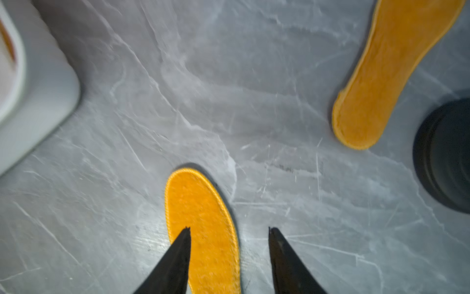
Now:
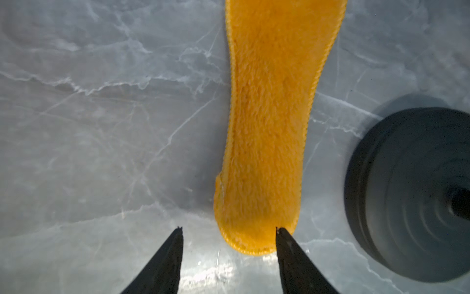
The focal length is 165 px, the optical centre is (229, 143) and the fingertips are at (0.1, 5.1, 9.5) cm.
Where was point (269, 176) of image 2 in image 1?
[374, 99]
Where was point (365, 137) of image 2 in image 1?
[442, 106]
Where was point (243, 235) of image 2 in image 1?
[345, 128]
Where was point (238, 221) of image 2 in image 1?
[345, 118]
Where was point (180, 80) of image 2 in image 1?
[334, 34]
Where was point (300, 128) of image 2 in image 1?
[403, 78]
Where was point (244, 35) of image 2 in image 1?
[385, 18]
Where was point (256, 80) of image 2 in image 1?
[385, 43]
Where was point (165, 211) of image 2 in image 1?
[299, 102]
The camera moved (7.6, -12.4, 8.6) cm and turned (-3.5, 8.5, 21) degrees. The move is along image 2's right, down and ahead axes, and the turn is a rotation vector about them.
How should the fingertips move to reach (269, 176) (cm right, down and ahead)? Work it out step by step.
Match in image 1: (374, 99)
Lens distortion: small
Without the rotation = (374, 99) rotated by (3.5, -8.5, -21) degrees = (315, 52)
Parallax in y = 52 − 176 = -124 px
Pixels from centre = 52 − 143 = -91 px
Depth = (focal length × move down − pixels from centre × move ahead) ÷ parallax = (165 × (-12.4) − (-91) × 8.6) ÷ (-124) = (-2046 − (-782.6)) ÷ (-124) = -1263.4 ÷ (-124) = 10.2 cm
Right of the camera = (x − centre x) × depth ÷ focal length = (269 − 229) × 10.2 ÷ 165 = 2.5 cm
Down from the camera = (y − centre y) × depth ÷ focal length = (176 − 143) × 10.2 ÷ 165 = 2.0 cm
From the fingertips = (right, down, depth) − fingertips = (2.5, 2.0, 10.2) − (0.1, 5.1, 9.5) = (2.4, -3.1, 0.7) cm
Would closing now pinch that exact spot? no
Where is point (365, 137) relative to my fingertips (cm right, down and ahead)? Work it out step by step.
Match in image 1: (442, 106)
Lens distortion: small
Without the rotation = (442, 106) rotated by (3.5, -8.5, -21) degrees = (367, 41)
Parallax in y = 41 − 137 = -96 px
Pixels from centre = 41 − 143 = -102 px
Depth = (focal length × move down − pixels from centre × move ahead) ÷ parallax = (165 × (-12.4) − (-102) × 8.6) ÷ (-96) = (-2046 − (-877.2)) ÷ (-96) = -1168.8 ÷ (-96) = 12.2 cm
Right of the camera = (x − centre x) × depth ÷ focal length = (365 − 229) × 12.2 ÷ 165 = 10.1 cm
Down from the camera = (y − centre y) × depth ÷ focal length = (137 − 143) × 12.2 ÷ 165 = -0.4 cm
From the fingertips = (right, down, depth) − fingertips = (10.1, -0.4, 12.2) − (0.1, 5.1, 9.5) = (10.0, -5.5, 2.7) cm
Would closing now pinch that exact spot? no
